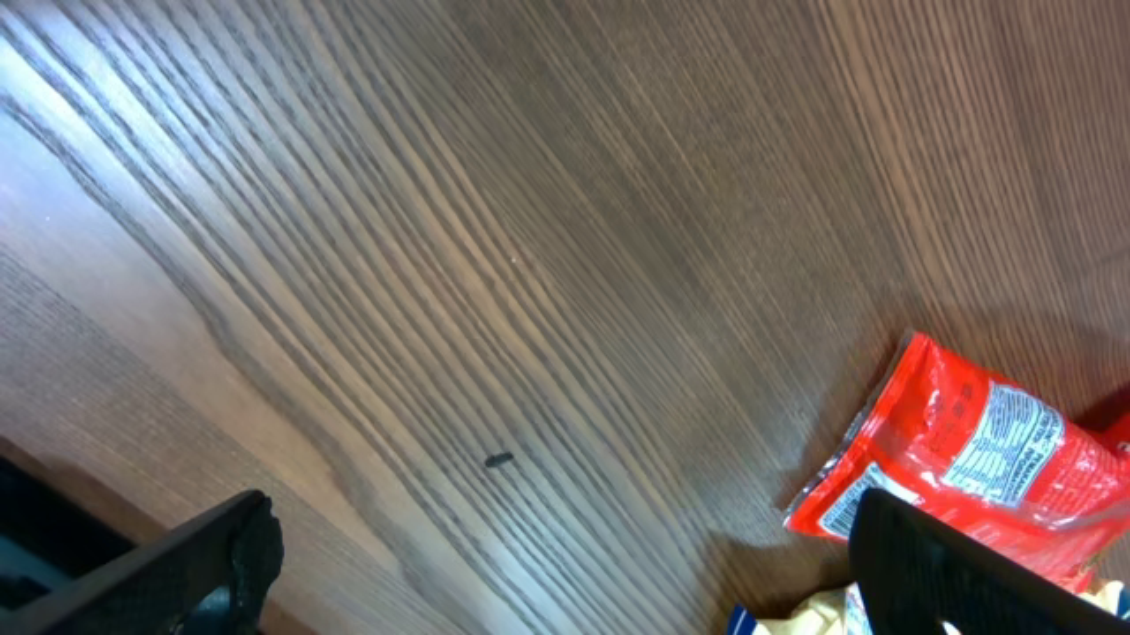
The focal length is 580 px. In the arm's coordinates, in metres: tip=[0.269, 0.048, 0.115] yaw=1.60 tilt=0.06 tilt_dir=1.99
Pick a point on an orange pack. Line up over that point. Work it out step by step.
Orange pack: at (956, 441)
Spot straight below the gripper: (546, 263)
Error right in the image ~ 0.171 m
Error up in the image ~ -0.075 m
Image right, in the arm's axes = (cos(yaw), sin(yaw)) = (cos(1.60), sin(1.60)) = (-0.029, 1.000)
Image up, in the arm's axes = (-sin(yaw), cos(yaw)) = (-1.000, -0.029)
Move = error right * image right + error up * image up = 0.171 * (-0.029, 1.000) + (-0.075) * (-1.000, -0.029) = (0.070, 0.173) m
Target = tip + move = (0.269, 0.048) + (0.070, 0.173) = (0.339, 0.221) m
Length of the move = sqrt(0.070**2 + 0.173**2) = 0.187 m
Lined up before the move (within 0.02 m)? 0.187 >= 0.02, so no
